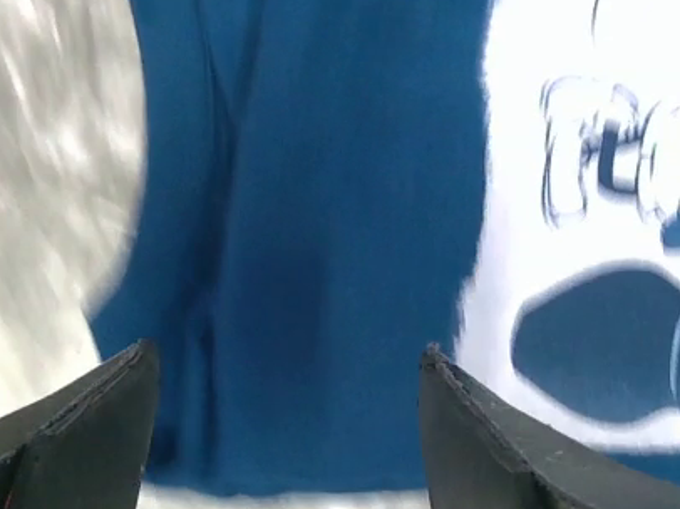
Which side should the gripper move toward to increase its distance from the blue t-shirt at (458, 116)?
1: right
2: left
2

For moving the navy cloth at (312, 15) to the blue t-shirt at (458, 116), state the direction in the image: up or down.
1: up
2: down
2

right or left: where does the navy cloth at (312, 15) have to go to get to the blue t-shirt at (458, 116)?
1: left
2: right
2

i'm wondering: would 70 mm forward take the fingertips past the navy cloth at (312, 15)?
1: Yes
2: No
2

